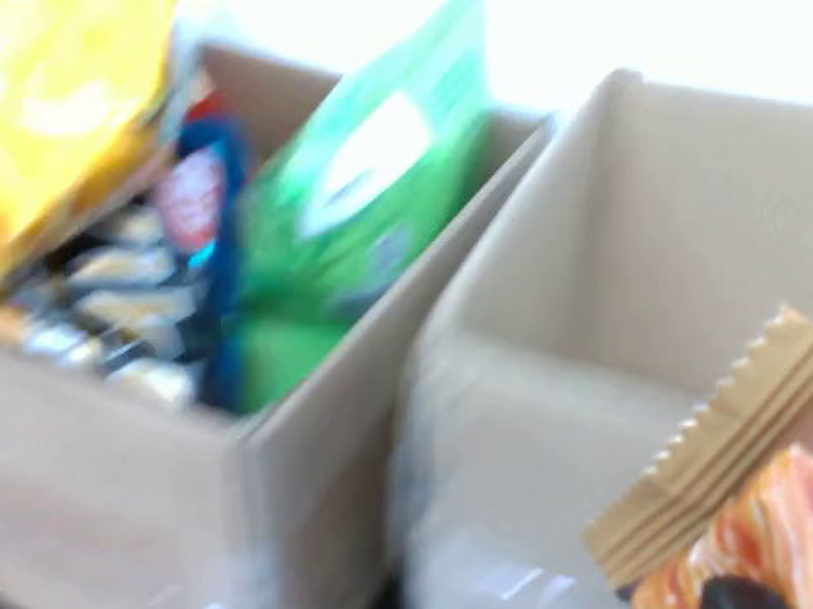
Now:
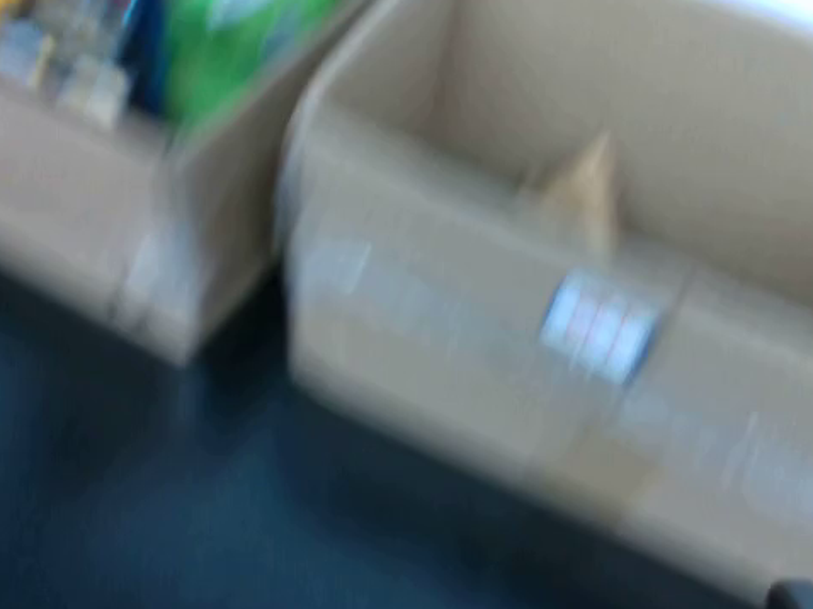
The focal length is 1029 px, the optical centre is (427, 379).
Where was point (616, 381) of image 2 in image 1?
out of view
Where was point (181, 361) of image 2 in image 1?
out of view
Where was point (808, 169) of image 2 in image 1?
out of view
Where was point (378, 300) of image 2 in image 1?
[541, 605]
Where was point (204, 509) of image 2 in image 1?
out of view
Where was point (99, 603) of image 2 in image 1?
out of view
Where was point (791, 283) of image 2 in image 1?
out of view
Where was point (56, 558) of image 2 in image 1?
out of view
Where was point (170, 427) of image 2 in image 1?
out of view
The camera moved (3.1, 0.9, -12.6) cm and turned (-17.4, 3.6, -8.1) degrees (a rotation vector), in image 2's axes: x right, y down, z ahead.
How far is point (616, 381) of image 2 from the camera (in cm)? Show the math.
Same point in image 1: out of view, so can't triangulate
Depth: about 39.2 cm
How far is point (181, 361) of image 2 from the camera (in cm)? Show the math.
Same point in image 1: out of view, so can't triangulate
Depth: about 51.4 cm
